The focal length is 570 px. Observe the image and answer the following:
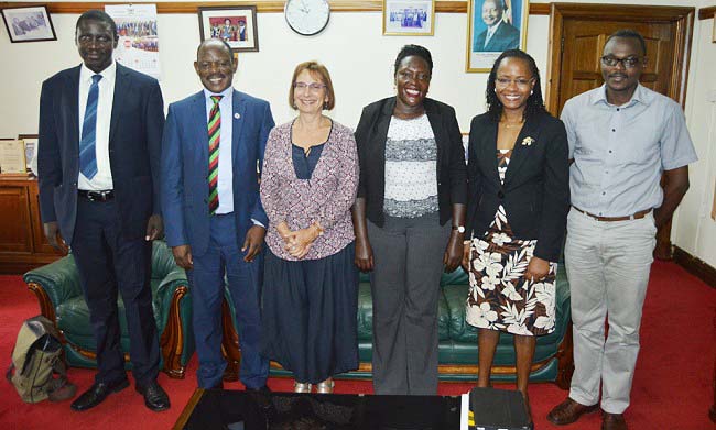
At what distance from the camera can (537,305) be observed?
2.28m

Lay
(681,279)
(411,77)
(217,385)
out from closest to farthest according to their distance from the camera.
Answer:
(411,77) < (217,385) < (681,279)

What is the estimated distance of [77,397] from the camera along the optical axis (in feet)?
9.19

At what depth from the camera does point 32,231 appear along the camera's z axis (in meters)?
4.64

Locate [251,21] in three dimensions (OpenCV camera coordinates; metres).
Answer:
(-0.86, -1.56, 4.60)

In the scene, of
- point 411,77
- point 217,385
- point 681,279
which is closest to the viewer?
point 411,77

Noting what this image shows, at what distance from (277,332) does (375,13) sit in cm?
308

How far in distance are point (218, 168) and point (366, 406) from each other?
115 cm

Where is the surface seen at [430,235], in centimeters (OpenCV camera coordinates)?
(29, 8, 229)

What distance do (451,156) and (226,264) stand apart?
41.9 inches

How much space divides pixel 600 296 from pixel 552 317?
258 millimetres

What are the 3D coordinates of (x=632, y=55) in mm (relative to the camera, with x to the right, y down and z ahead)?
(1043, -606, 2168)

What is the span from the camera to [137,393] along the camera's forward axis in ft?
9.29

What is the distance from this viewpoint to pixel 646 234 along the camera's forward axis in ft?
7.33

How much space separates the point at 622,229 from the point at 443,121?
0.82 meters

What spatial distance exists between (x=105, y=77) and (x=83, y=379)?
1605 mm

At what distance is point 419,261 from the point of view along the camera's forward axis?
91.1 inches

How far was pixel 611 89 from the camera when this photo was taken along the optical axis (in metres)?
2.23

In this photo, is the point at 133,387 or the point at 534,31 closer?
the point at 133,387

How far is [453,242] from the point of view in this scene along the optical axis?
2326mm

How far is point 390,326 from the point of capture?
2424 mm

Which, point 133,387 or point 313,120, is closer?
point 313,120

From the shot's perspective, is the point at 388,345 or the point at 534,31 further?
the point at 534,31
